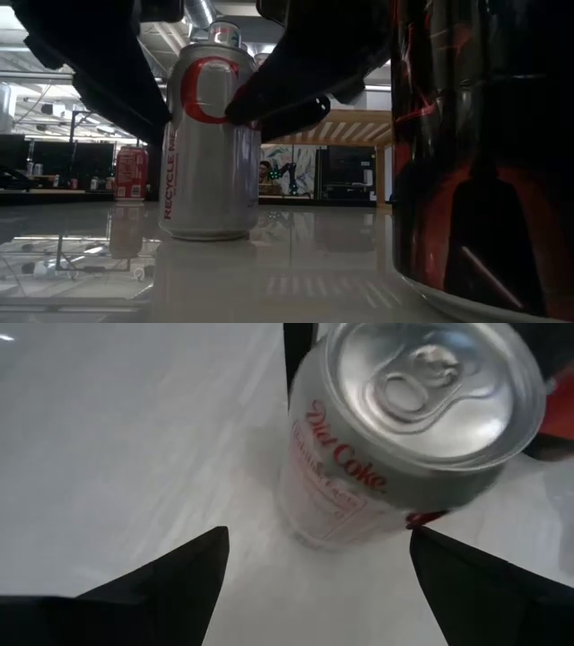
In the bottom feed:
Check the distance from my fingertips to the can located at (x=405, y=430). 5.4 centimetres
